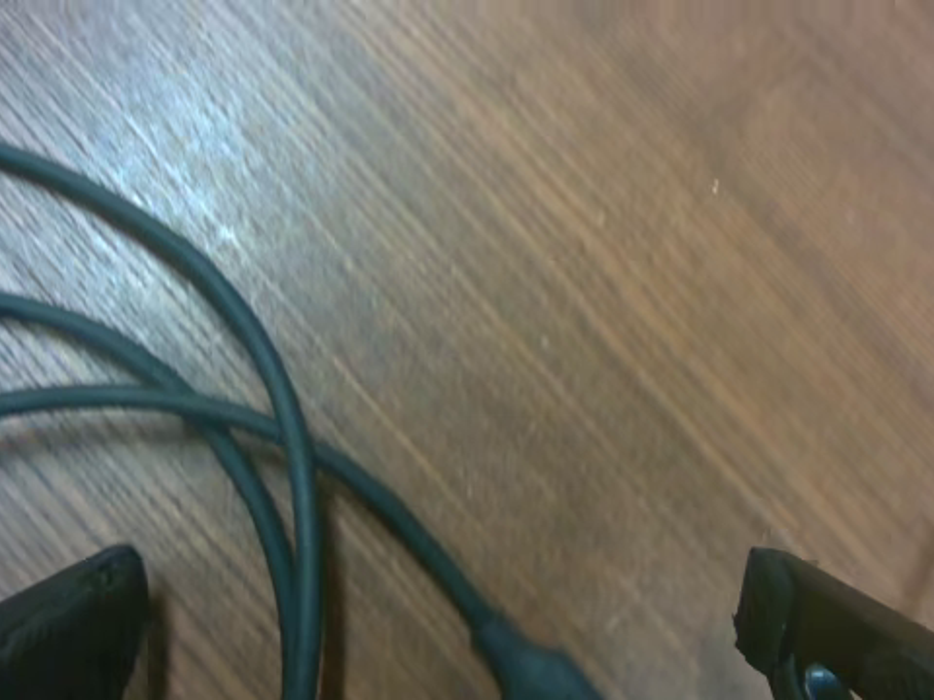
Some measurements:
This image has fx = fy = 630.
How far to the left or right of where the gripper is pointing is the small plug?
Right by 0.6 in.
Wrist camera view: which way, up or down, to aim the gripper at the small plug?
Down.
